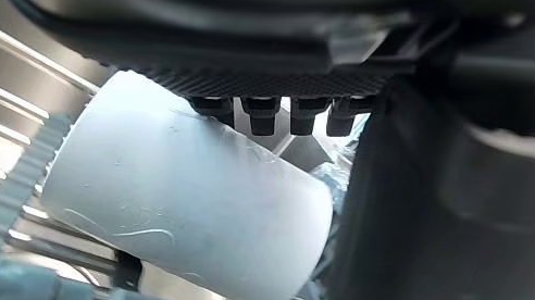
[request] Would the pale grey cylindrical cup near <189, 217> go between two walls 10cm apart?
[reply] yes
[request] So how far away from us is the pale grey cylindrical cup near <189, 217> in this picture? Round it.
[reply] The camera is 0.11m from the pale grey cylindrical cup near <189, 217>.
